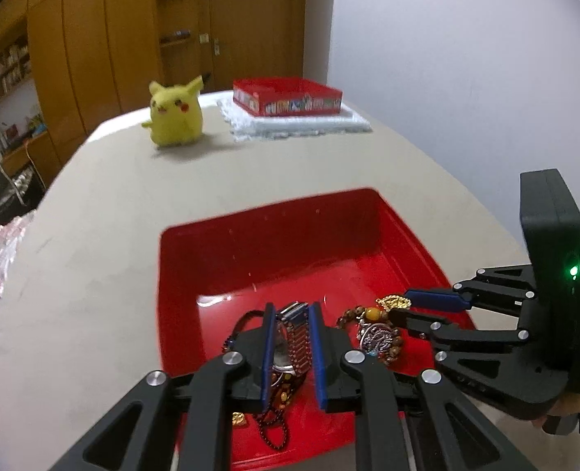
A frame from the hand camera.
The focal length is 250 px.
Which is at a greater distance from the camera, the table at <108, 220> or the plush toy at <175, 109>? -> I'd go with the plush toy.
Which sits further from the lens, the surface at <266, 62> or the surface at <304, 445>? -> My answer is the surface at <266, 62>.
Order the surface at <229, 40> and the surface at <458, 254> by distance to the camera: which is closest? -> Closer: the surface at <458, 254>
